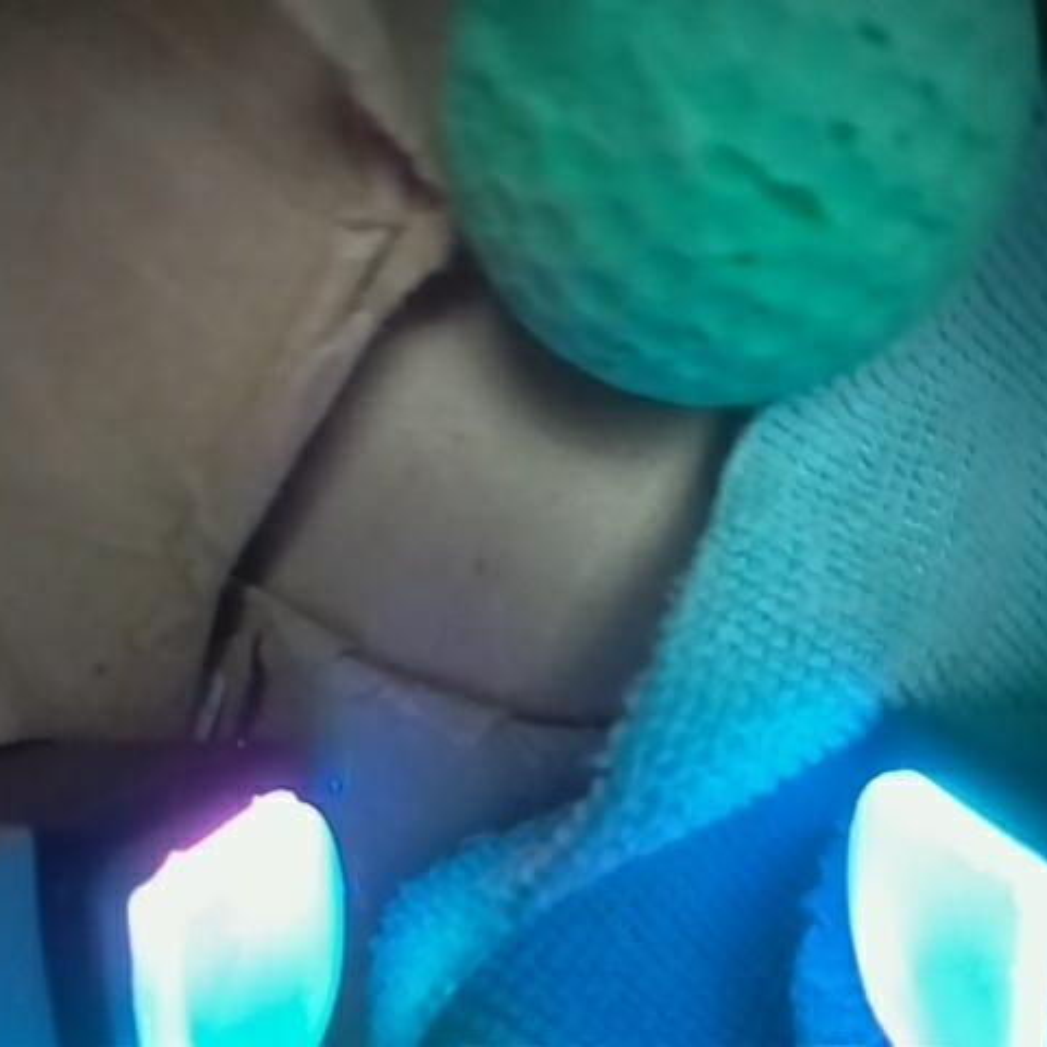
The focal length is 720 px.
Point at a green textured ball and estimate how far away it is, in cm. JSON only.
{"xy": [718, 197], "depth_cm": 3.7}
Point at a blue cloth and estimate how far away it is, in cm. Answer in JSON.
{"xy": [1037, 511], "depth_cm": 6.8}
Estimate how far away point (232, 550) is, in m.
0.06
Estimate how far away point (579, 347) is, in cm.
4.9
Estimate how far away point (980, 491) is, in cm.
6.7
